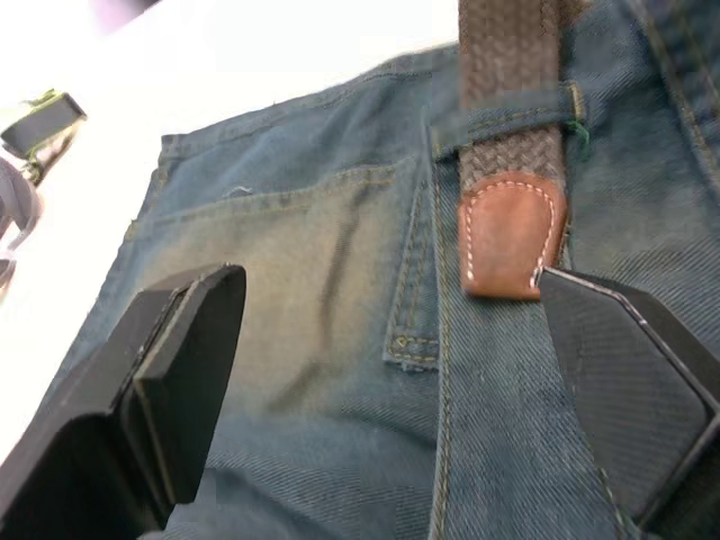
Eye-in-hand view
From the lens, the point at (x=564, y=362) is about 9 centimeters away.
The point at (x=397, y=402) is at a depth of 14 centimeters.
Out of the point at (x=124, y=475) and the point at (x=547, y=136), closest to the camera is the point at (x=124, y=475).
The straight-line distance between the point at (x=397, y=402) and the point at (x=577, y=446) is 5 centimeters.
The straight-line distance between the point at (x=547, y=136) and the point at (x=564, y=362) is 8 centimeters.
Relative to the camera, the point at (x=577, y=446) sits at a depth of 10 centimeters.
Looking through the camera, the point at (x=669, y=388) is about 6 centimeters away.
The picture puts the point at (x=118, y=410) at a depth of 5 centimeters.
